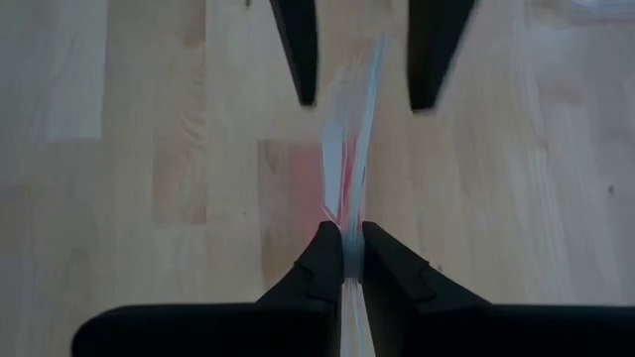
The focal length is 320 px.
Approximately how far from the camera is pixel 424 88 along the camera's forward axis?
10.5cm

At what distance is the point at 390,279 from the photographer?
70 mm

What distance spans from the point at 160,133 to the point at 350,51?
18.1 centimetres

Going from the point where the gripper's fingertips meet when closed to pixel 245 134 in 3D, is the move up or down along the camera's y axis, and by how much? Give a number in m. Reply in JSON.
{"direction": "up", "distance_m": 0.057}

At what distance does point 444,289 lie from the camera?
0.204ft

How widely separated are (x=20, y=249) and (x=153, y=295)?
109mm

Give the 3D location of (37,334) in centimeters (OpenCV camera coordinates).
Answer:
(-21.2, 11.6, 24.0)

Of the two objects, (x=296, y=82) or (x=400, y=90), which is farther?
(x=400, y=90)

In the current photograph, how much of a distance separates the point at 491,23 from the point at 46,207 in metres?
0.423

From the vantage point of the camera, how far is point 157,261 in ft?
0.830

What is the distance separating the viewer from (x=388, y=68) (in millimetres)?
292

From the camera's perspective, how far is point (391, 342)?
0.233 ft

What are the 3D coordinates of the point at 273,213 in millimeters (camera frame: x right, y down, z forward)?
(-39, 28, 265)

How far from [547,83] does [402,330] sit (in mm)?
329

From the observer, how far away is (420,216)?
27.2 centimetres

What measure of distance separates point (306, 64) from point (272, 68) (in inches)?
7.91

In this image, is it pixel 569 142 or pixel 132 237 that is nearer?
pixel 132 237

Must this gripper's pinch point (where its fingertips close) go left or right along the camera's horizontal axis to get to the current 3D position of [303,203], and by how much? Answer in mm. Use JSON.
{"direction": "left", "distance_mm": 25}

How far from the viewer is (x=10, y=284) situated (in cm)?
24.4

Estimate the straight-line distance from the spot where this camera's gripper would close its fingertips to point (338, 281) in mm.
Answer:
44

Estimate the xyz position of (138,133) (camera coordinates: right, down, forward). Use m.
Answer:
(-0.153, -0.039, 0.268)

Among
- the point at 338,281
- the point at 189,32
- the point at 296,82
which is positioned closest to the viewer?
the point at 338,281

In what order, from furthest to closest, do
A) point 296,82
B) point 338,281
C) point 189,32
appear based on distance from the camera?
1. point 189,32
2. point 296,82
3. point 338,281

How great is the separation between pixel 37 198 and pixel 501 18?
0.439 metres

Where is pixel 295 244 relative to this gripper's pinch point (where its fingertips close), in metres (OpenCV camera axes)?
(-0.031, 0.034, 0.153)

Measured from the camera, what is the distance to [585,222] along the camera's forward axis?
28.0cm

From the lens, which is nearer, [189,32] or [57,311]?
[57,311]
